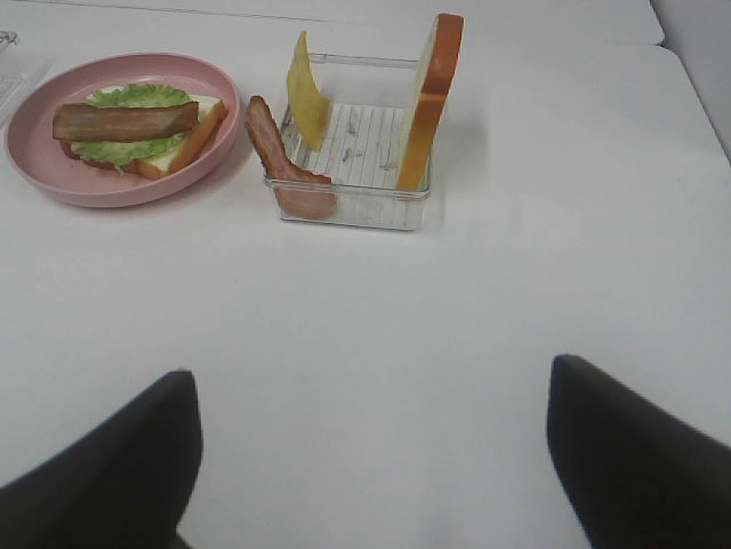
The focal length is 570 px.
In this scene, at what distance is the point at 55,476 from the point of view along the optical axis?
81 millimetres

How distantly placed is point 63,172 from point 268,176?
0.202 metres

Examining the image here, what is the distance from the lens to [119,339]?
40.8 cm

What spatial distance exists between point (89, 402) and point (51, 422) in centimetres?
2.4

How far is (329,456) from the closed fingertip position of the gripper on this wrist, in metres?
0.254

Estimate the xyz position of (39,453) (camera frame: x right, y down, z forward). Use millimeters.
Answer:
(-200, 123, 354)

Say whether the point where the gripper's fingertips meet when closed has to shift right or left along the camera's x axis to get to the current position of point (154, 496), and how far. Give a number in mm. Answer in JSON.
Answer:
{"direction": "left", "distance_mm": 36}

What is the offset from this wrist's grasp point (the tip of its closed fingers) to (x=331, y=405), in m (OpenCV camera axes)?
(-0.022, 0.068, 0.256)

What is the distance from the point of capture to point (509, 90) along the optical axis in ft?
1.992

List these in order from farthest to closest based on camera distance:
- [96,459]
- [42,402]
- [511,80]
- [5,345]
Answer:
[511,80] > [5,345] > [42,402] > [96,459]

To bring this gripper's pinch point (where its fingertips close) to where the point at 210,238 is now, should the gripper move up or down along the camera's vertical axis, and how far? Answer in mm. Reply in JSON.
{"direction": "up", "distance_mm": 44}

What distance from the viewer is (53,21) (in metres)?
0.684

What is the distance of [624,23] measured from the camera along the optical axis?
0.697m

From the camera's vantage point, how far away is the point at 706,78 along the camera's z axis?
1.961 ft

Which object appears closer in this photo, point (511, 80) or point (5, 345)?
point (5, 345)

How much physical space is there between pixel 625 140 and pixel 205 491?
0.479 m

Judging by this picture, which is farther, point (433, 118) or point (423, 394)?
point (433, 118)

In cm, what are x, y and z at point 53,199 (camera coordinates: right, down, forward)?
(-26.9, -4.7, 49.6)

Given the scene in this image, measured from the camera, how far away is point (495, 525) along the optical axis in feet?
1.084

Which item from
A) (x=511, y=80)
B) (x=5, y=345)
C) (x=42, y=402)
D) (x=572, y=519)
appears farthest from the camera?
(x=511, y=80)

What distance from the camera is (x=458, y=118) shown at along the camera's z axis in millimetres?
576

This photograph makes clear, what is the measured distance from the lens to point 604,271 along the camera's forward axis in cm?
45.2

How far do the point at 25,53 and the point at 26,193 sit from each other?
9.25 inches

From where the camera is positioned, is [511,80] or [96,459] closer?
[96,459]

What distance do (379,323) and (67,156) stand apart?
0.327 metres

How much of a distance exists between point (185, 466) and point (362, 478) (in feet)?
0.839

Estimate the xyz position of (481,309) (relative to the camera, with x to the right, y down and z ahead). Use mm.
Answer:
(87, 42, 428)
